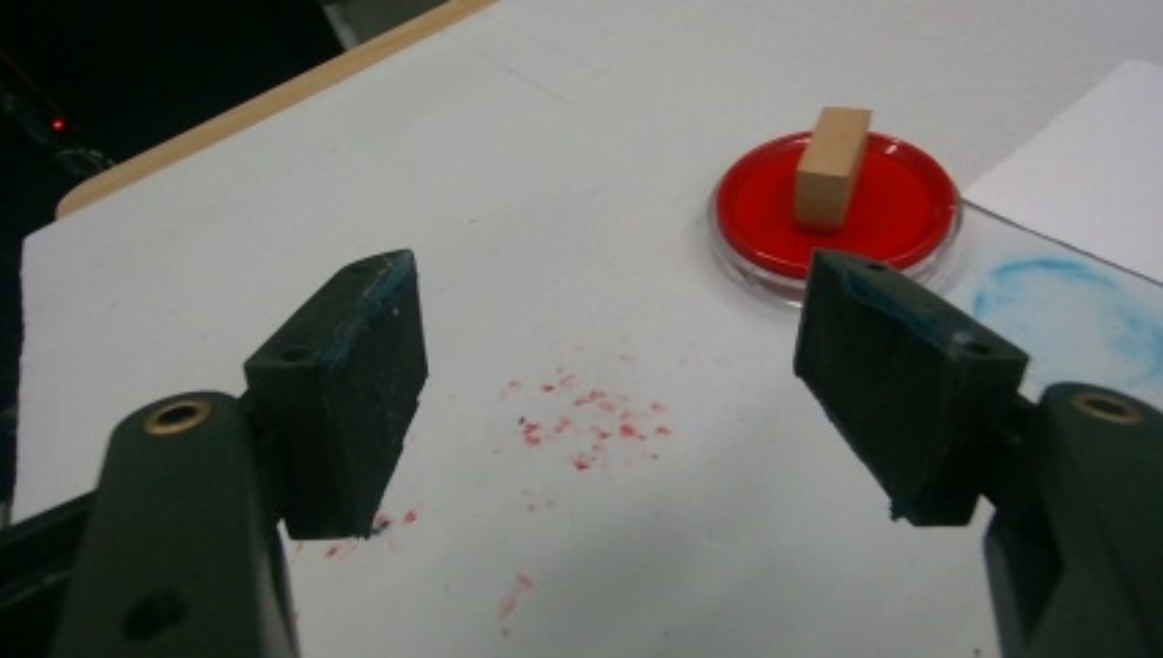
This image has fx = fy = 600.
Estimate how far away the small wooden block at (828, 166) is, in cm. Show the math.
True size ≈ 4.0 cm
Edge pixels: (811, 228), (845, 109)
Size in the image = √((845 - 811)² + (228 - 109)²) = 124 px
Depth = focal length × true size / size in the image = 600 × 4.0 / 124 = 19.4 cm
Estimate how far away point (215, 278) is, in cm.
27.1
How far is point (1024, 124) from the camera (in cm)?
22.1
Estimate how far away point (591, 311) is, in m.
0.209
